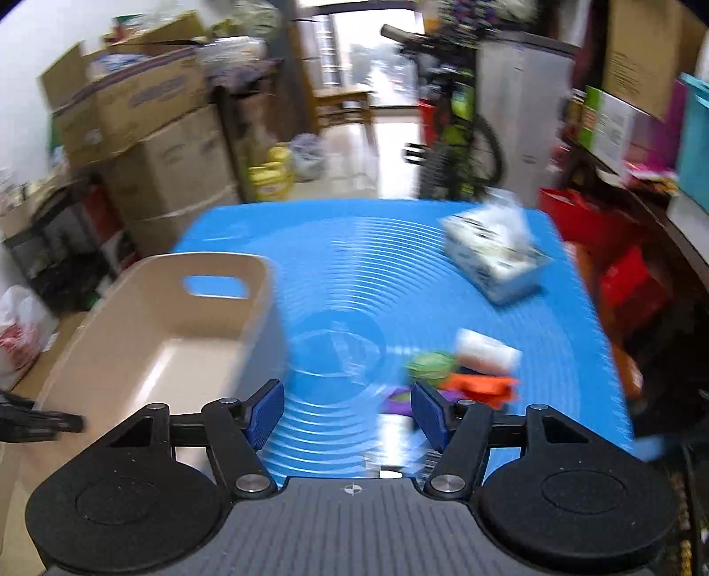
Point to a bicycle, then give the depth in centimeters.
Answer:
[447, 132], 86.1 centimeters

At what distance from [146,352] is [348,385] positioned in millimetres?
256

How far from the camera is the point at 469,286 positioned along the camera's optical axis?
0.416 meters

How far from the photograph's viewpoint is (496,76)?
46.14 inches

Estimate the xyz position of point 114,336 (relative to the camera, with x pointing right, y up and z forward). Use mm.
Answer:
(-270, -27, 304)

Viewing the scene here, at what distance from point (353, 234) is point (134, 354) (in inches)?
14.50

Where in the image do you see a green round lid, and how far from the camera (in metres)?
[430, 367], 0.303 metres

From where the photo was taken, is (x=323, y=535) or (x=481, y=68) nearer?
(x=323, y=535)

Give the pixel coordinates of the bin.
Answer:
(146, 351)

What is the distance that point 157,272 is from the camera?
334 millimetres

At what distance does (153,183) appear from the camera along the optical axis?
0.791 m

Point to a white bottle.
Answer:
[487,352]

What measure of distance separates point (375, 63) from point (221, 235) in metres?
2.865

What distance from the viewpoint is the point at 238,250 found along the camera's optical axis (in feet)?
1.730

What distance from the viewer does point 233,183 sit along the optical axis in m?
1.193

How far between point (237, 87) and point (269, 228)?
2.858 ft

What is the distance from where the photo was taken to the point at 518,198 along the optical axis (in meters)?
1.338

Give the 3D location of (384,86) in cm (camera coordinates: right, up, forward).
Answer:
(30.1, 212.0, 257.5)

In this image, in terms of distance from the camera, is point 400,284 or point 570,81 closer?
point 400,284

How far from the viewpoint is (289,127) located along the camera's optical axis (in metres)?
1.803

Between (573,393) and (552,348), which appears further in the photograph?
(552,348)
